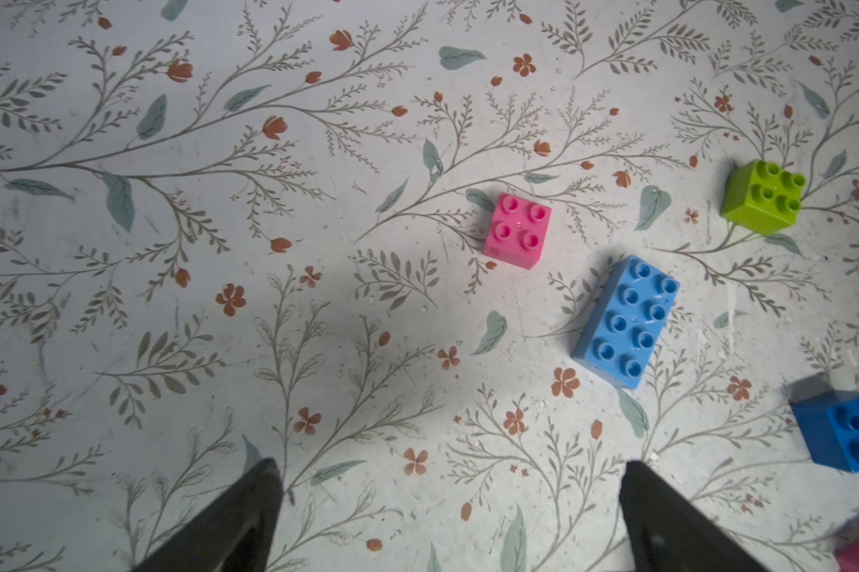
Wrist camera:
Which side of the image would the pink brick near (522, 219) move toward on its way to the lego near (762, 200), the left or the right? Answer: right
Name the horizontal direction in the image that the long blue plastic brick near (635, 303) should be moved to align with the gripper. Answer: left
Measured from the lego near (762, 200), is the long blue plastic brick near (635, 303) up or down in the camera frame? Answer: down
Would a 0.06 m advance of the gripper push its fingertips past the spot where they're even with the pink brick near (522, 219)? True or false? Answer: false
